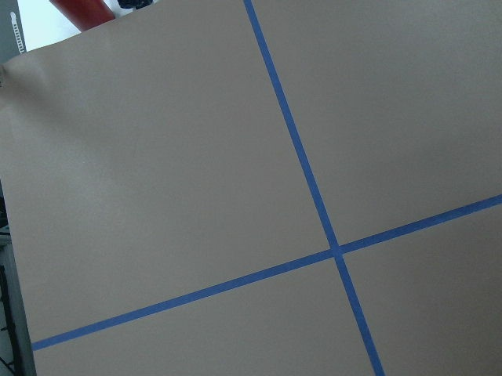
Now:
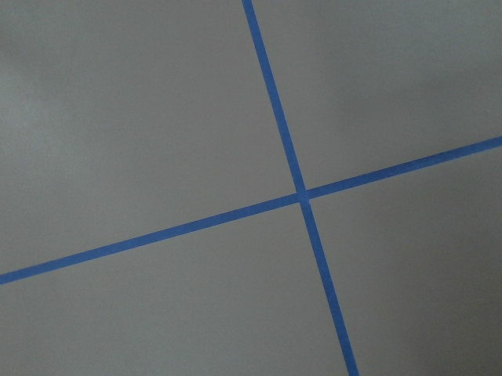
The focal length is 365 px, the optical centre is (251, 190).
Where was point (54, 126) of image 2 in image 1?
[121, 199]
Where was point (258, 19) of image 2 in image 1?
[288, 102]
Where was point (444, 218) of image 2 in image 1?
[469, 267]
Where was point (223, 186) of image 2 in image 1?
[265, 245]
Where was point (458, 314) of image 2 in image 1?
[493, 360]
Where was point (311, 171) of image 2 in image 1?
[341, 228]
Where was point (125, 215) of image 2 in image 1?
[181, 273]
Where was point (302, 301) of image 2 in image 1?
[342, 350]
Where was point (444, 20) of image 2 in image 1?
[451, 91]
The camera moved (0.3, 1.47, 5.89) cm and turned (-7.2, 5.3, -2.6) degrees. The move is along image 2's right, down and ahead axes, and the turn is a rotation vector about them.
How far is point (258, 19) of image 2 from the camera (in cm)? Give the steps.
Same point in image 1: (288, 102)
Lens distortion: small
With the camera's turn undone = (288, 102) rotated by (7.2, -5.3, 2.6) degrees = (260, 53)
Disparity in y = 53 - 19 = 34 px
Pixels from centre = 53 - 190 = -137 px
Depth = (focal length × move down - pixels from centre × move ahead) / disparity = (365 × 1.47 - (-137) × 5.89) / 34 = (536.55 - (-806.93)) / 34 = 1343.48 / 34 = 39.5 cm
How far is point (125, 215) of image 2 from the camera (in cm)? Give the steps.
Same point in image 1: (181, 273)
Lens distortion: small
With the camera's turn undone = (181, 273) rotated by (7.2, -5.3, 2.6) degrees = (144, 223)
Disparity in x = 144 - 125 = 19 px
Pixels from centre = 144 - 251 = -107 px
Depth = (focal length × move right - pixels from centre × move ahead) / disparity = (365 × 0.3 - (-107) × 5.89) / 19 = (109.5 - (-630.23)) / 19 = 739.73 / 19 = 38.9 cm
